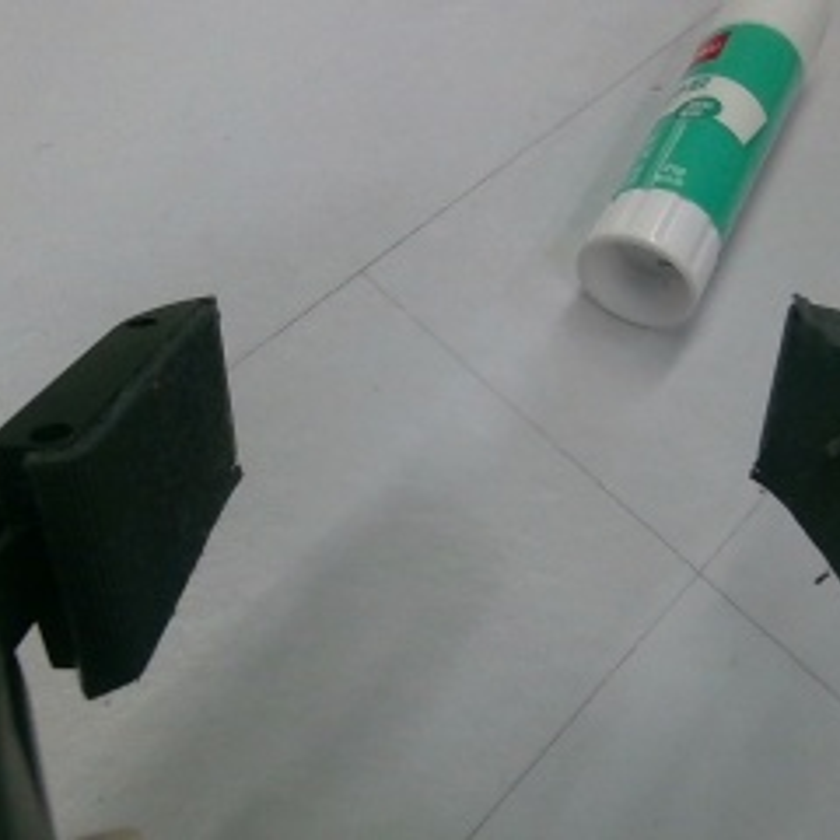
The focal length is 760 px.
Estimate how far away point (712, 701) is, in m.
0.130
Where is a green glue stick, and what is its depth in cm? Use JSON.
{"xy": [645, 260], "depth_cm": 14.7}
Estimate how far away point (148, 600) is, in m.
0.085
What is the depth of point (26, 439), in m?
0.074
